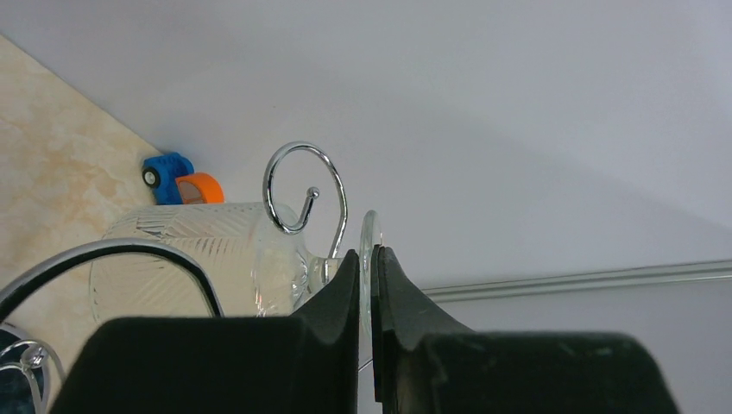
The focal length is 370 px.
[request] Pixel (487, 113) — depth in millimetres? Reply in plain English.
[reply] Its depth is about 425 mm.
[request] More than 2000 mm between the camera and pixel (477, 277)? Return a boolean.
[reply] False
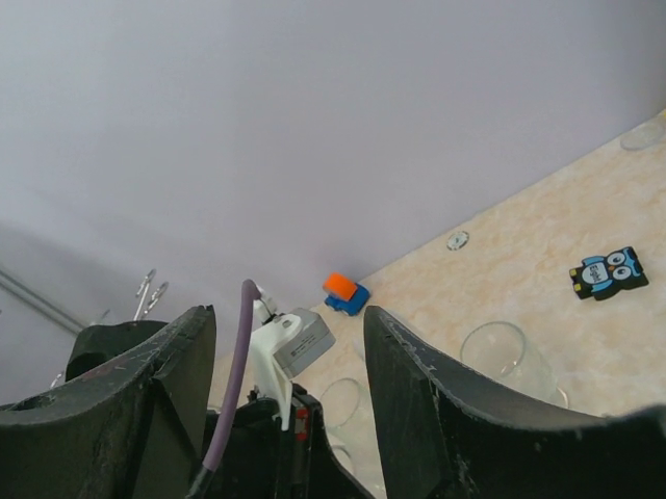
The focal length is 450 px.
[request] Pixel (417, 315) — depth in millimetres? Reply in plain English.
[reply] Its depth is about 722 mm.
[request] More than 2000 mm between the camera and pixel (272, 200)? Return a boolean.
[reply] False
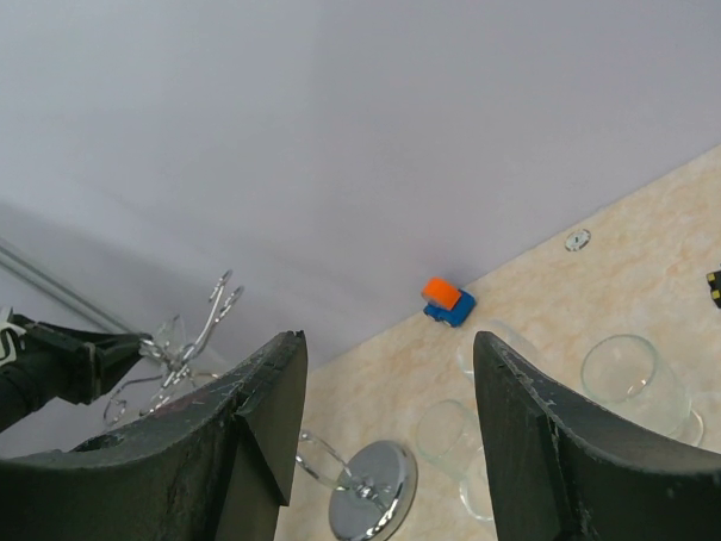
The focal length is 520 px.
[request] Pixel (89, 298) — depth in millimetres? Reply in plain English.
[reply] Its depth is about 1046 mm.
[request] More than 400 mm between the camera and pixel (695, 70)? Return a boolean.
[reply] True
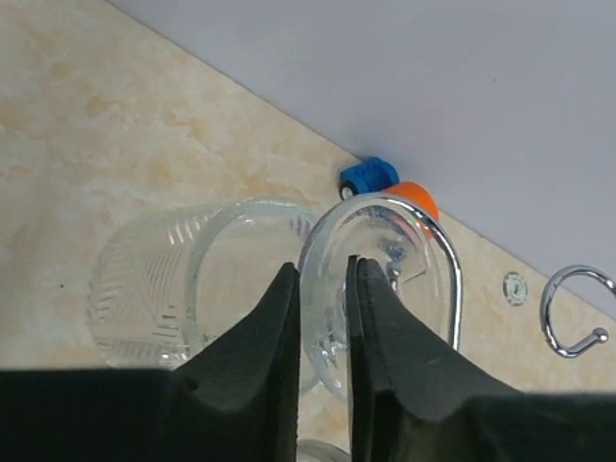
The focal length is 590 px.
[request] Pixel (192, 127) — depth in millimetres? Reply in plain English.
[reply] Its depth is about 516 mm.
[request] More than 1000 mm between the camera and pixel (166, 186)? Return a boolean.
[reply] False
